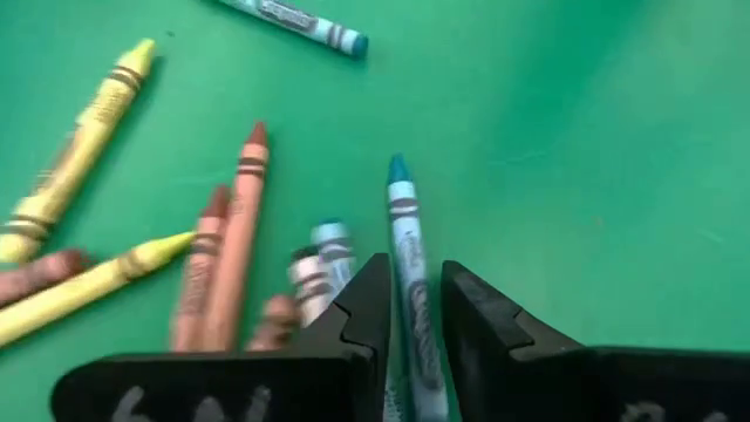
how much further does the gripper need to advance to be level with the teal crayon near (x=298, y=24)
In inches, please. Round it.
3 in
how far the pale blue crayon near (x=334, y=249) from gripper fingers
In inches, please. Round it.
1 in
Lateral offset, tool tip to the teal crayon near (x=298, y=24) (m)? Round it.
left 0.04 m
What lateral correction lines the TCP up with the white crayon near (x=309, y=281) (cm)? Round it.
left 3 cm
